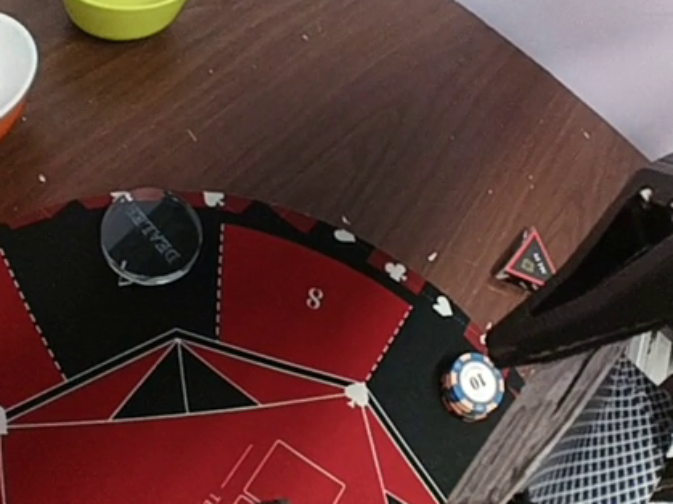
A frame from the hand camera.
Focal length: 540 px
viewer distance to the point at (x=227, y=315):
30.7 cm
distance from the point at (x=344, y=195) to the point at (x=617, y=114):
45.9 cm
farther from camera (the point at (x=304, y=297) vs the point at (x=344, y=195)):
The point at (x=344, y=195)
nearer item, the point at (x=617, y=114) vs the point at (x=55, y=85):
The point at (x=55, y=85)
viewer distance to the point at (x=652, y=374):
41.1 cm
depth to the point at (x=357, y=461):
28.9 cm
